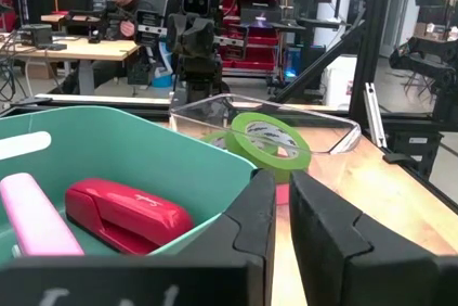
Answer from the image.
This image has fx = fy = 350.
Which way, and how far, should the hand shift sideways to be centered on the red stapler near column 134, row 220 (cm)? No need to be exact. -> Best guess: 12 cm to the left.
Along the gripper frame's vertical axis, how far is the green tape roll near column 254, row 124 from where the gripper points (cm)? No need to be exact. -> Shift 12 cm down.
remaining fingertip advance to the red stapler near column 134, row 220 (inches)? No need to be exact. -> About 7 in, forward only.
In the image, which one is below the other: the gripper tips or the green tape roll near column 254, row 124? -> In the image, the gripper tips are below the green tape roll near column 254, row 124.
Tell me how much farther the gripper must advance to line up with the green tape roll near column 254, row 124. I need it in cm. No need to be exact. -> Roughly 39 cm.
